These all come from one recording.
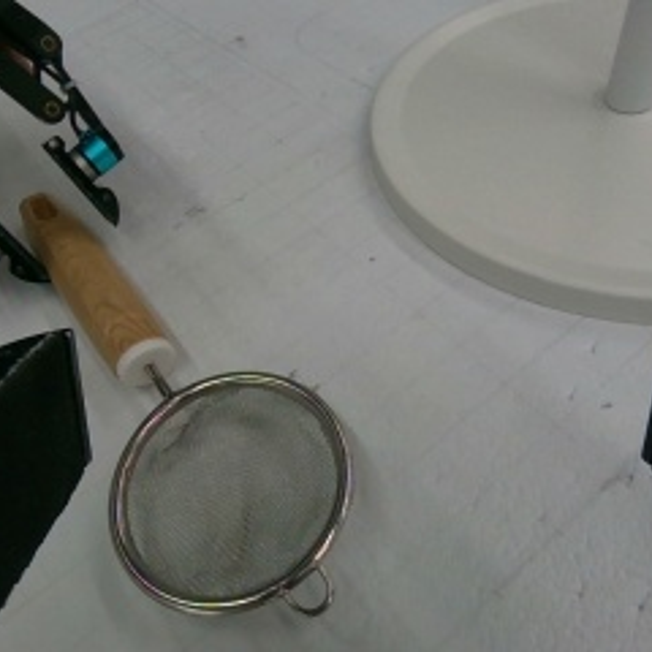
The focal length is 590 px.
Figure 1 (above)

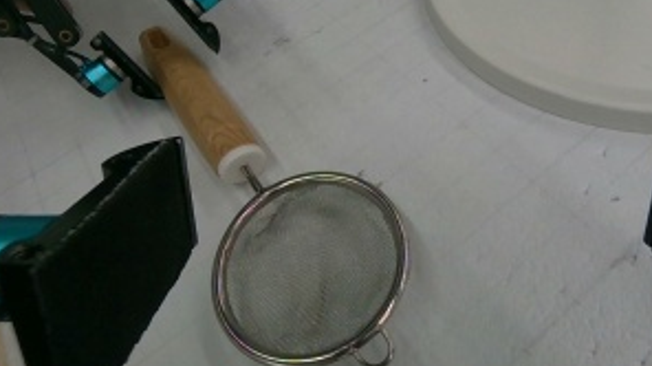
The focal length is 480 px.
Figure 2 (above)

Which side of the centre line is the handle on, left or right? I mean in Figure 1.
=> left
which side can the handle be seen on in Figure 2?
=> left
